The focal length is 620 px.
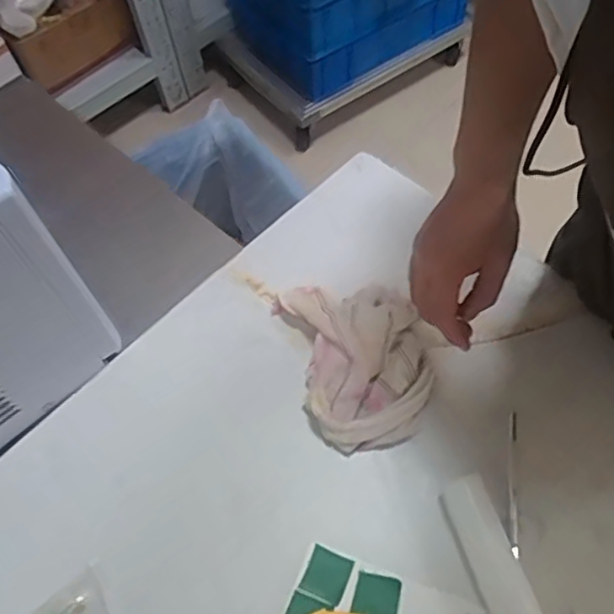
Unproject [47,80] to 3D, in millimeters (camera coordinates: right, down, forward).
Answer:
(-687, -603, 1685)

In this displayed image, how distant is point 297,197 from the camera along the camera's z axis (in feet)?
3.687

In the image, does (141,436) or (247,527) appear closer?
(247,527)

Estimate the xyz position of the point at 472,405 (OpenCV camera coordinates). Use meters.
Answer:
(0.155, 0.092, 0.577)

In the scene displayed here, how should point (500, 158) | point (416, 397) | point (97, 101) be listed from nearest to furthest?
point (500, 158) < point (416, 397) < point (97, 101)

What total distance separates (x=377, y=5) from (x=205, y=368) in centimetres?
141.5

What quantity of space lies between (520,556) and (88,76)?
5.622 feet

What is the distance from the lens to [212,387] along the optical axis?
0.621 m

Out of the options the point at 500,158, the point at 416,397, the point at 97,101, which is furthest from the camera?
the point at 97,101

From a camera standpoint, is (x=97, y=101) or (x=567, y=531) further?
(x=97, y=101)

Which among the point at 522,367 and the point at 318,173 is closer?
the point at 522,367

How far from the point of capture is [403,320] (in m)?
0.596

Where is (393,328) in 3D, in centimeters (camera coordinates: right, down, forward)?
(8.3, 2.1, 59.0)

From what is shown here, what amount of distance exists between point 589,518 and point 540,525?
4.5cm

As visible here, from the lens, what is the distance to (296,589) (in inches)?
20.24

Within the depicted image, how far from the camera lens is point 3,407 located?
575 mm

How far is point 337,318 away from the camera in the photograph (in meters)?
0.624

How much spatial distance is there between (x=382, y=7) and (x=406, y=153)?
0.442 m

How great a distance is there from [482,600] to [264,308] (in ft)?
1.116

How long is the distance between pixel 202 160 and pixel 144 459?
29.26 inches

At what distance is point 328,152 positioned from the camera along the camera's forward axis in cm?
190.5

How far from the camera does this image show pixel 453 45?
76.94 inches

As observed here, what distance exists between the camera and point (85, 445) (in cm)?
59.8
